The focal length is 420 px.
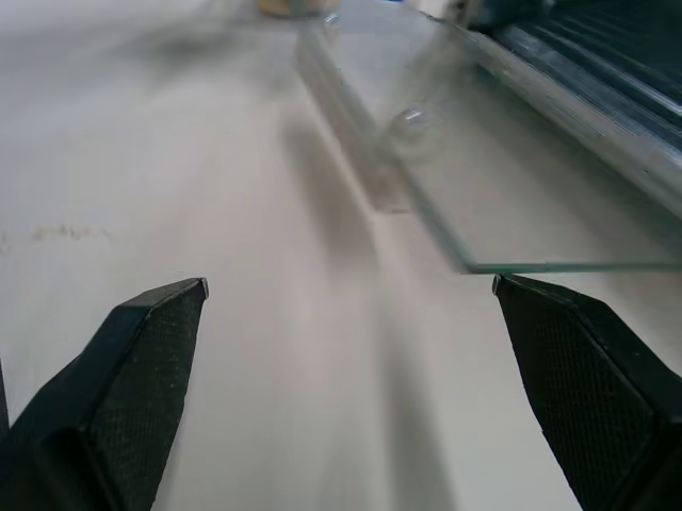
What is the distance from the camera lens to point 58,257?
7.17 inches

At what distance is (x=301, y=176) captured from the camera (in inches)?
9.39

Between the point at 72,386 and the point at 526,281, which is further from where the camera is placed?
the point at 526,281

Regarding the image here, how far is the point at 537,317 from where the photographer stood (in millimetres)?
83

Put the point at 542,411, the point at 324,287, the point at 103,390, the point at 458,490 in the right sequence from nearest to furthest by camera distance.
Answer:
the point at 103,390 < the point at 542,411 < the point at 458,490 < the point at 324,287

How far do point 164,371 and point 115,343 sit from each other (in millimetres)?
13

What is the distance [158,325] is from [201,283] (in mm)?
25

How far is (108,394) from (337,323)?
0.386 feet

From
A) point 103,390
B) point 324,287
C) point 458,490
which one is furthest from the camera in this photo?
point 324,287

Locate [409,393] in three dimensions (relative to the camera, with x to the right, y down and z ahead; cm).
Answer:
(2.7, 5.0, 14.9)

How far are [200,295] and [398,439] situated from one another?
0.276 ft

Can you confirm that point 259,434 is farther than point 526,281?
Yes

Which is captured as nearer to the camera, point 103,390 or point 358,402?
point 103,390

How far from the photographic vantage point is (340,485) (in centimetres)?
12.9

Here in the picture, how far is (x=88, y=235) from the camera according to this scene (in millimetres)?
193

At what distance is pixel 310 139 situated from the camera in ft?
0.862

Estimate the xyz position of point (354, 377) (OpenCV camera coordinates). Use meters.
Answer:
(0.008, 0.045, 0.154)

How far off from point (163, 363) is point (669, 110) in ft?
0.836

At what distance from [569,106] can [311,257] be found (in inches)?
5.74

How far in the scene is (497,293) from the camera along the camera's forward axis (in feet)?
0.338

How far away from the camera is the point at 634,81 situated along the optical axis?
22.8cm

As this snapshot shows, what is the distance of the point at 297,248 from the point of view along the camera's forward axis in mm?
200

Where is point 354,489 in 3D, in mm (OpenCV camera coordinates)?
(6, 72, 128)
